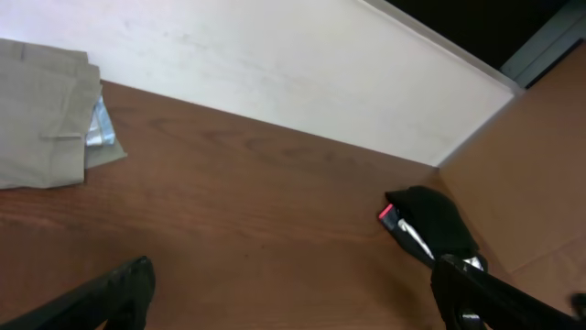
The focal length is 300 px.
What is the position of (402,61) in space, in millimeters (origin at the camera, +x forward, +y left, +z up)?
(754, -272, 264)

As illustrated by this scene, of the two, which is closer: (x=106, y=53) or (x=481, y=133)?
(x=106, y=53)

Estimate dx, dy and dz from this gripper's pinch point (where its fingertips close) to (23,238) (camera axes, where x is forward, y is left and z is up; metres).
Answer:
(0.268, 0.335, -0.056)

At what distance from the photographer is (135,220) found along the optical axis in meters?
0.447

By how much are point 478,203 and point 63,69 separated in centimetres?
116.4

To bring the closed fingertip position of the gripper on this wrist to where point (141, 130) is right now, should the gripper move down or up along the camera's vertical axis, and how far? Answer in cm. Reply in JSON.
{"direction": "up", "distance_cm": 10.2}

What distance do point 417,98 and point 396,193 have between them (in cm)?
28.5

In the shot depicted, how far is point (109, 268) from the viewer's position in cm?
38.8

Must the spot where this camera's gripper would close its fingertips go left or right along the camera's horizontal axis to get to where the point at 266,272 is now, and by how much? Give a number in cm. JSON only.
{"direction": "left", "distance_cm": 4.7}

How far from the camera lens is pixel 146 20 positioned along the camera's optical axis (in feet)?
1.818

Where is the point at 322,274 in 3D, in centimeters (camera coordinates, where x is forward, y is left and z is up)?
(54.9, -5.0, -20.0)

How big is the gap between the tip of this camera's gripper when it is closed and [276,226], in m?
0.484

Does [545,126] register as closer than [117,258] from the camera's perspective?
No

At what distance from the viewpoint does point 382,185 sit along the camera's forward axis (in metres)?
0.864

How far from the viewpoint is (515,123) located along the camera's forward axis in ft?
3.134

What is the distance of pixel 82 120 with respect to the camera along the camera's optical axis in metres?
0.463

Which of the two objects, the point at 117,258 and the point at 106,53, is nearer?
the point at 117,258

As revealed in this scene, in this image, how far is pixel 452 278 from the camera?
3.35 inches

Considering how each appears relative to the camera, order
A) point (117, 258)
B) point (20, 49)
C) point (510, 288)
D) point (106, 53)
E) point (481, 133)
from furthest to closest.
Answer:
point (481, 133) > point (106, 53) > point (20, 49) > point (117, 258) > point (510, 288)

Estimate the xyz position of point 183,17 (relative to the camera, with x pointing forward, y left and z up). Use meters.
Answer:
(0.565, 0.214, 0.283)

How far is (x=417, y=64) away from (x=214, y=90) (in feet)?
1.709

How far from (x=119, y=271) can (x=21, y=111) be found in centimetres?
50.3

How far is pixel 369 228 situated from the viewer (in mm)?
703

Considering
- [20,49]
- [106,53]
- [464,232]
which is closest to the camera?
[20,49]

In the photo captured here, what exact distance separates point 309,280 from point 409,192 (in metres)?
0.424

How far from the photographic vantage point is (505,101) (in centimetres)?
96.5

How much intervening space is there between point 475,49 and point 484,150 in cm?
35.3
